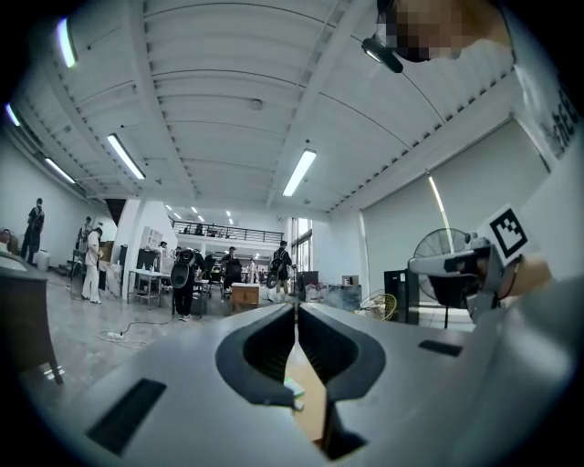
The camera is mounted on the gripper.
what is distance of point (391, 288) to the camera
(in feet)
5.4 ft.
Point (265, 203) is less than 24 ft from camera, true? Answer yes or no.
Yes.
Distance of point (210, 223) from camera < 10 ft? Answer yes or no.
No.
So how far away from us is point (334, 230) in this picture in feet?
12.8 ft.
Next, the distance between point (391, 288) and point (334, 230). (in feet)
8.0 ft.
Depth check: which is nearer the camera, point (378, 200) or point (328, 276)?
Point (378, 200).
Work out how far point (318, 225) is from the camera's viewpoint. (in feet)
16.0 ft.
